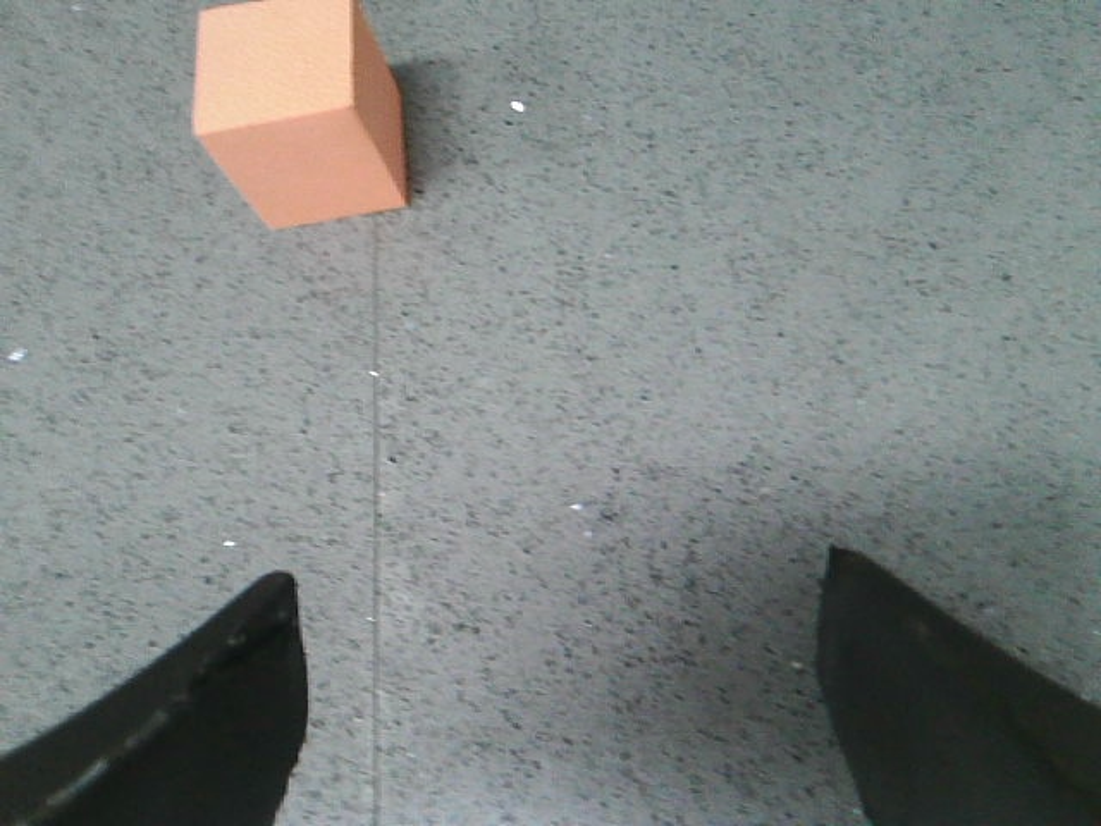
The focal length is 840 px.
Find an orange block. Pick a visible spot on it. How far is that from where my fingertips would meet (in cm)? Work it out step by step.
Where the fingertips would meet: pixel (566, 625), depth ≈ 11.7 cm
Orange block: pixel (296, 116), depth ≈ 30.5 cm
Ahead = object depth - fingertip depth = 30.5 - 11.7 = 18.8 cm
Right of the fingertips ≈ -9.2 cm
Down from the fingertips ≈ -13.1 cm
Distance = sqrt(ahead^2 + right^2 + down^2) = sqrt(18.8^2 + (-9.2)^2 + (-13.1)^2) = 24.7 cm
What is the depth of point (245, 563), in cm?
30.7
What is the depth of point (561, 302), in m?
0.331
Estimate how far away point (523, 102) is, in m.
0.371
